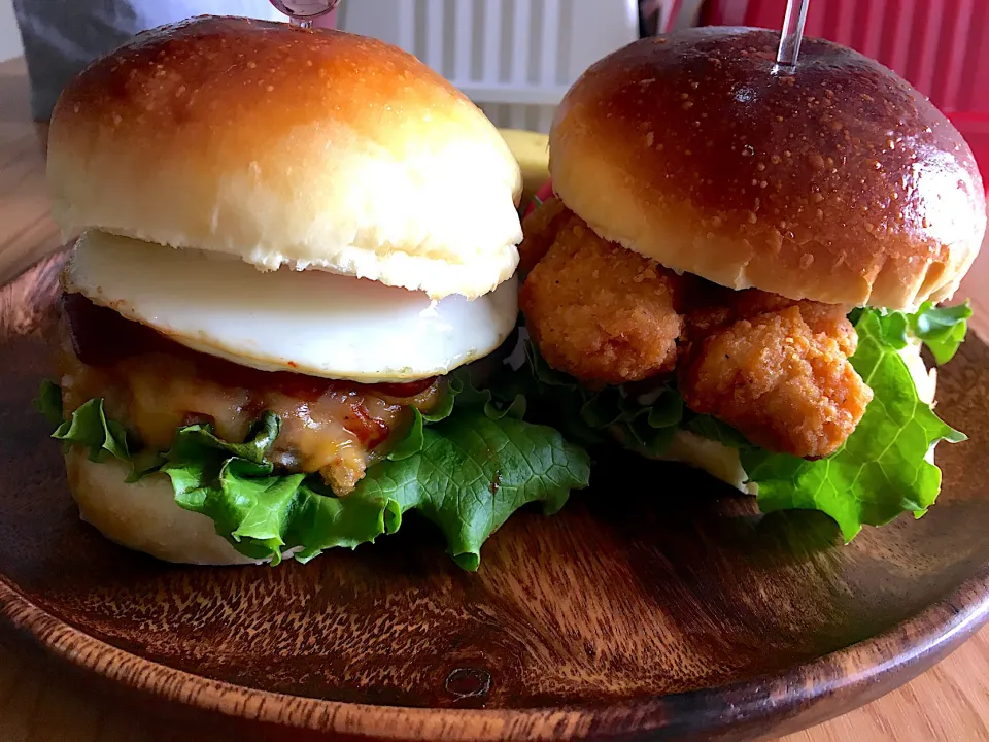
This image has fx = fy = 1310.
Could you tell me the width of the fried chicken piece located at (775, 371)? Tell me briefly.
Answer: Looks like 4.4 centimetres.
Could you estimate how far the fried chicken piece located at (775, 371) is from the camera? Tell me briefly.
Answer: I'd estimate 29.0 centimetres.
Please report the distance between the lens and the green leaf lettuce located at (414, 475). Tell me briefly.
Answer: Approximately 29.1 centimetres.
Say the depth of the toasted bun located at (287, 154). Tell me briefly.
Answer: I'd estimate 25.6 centimetres.
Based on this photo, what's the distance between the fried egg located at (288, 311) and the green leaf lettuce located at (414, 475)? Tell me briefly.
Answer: Just about 4.7 centimetres.
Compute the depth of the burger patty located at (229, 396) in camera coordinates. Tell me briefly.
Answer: It's 27.9 centimetres away.
